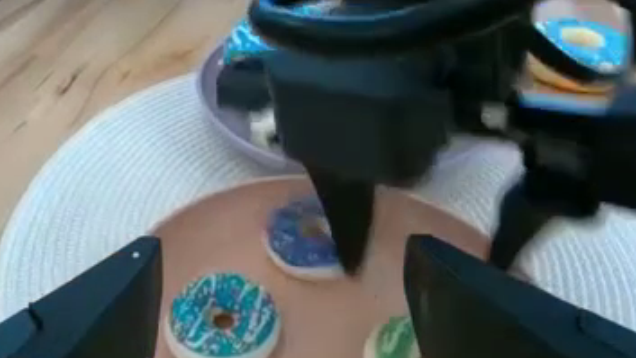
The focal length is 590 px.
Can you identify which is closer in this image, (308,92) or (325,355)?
(308,92)

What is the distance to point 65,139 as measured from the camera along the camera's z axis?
36.0 centimetres

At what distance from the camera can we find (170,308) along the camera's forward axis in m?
0.246

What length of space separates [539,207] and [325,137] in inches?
3.18

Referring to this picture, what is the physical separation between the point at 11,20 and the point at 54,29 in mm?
47

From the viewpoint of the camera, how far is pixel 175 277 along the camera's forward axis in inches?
10.46

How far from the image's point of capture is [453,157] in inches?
14.45

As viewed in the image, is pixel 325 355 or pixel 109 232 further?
pixel 109 232

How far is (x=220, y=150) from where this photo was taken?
363 millimetres

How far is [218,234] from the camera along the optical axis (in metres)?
0.289

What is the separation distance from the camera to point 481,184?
1.200ft

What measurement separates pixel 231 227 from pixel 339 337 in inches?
3.00

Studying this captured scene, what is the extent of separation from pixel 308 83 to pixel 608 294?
0.732ft

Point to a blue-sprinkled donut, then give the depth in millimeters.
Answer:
[222, 321], 244 millimeters

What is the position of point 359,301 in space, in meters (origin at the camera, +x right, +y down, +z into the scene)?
(0.018, 0.057, 0.278)

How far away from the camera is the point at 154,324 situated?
0.097 m

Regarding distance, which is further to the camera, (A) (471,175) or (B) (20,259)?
(A) (471,175)

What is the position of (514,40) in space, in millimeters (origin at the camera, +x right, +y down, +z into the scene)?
(63, -46, 201)
